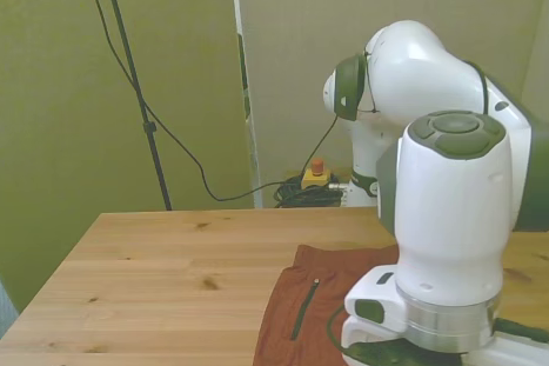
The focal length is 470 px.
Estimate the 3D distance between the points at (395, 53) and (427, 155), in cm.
30.5
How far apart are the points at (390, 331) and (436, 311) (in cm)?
6.5
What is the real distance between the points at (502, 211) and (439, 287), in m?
0.073
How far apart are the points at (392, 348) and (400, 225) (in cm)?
13.8
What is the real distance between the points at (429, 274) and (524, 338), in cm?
9.8
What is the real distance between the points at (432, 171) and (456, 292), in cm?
9.6
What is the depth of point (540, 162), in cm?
39.4
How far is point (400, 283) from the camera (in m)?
0.385
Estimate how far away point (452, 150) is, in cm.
31.7
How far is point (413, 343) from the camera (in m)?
0.412
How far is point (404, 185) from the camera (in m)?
0.347
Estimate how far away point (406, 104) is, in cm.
57.8
